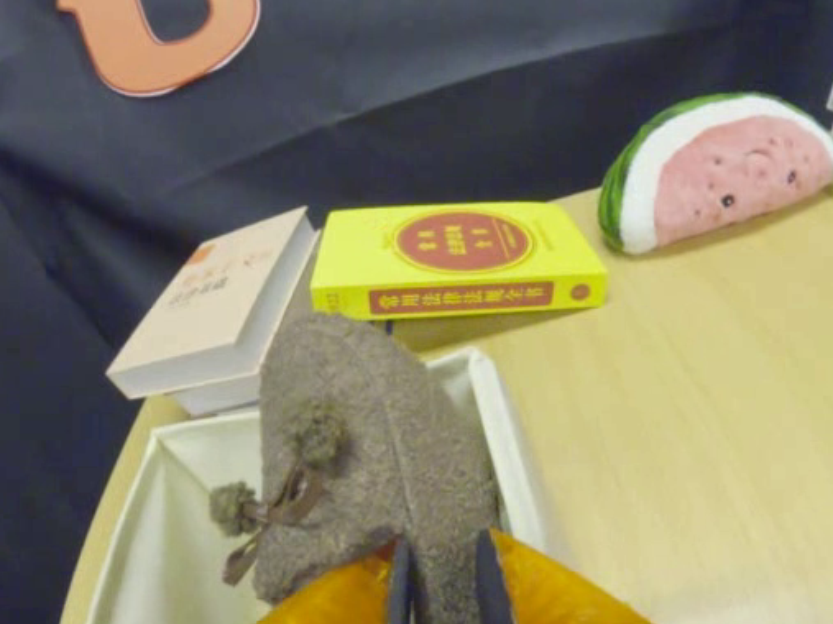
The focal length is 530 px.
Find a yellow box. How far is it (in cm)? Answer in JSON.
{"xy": [480, 256], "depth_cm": 47.3}
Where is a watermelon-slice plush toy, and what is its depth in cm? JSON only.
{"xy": [728, 158], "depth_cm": 46.5}
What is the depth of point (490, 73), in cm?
68.7
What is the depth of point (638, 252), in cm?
52.8
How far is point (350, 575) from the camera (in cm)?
11.3
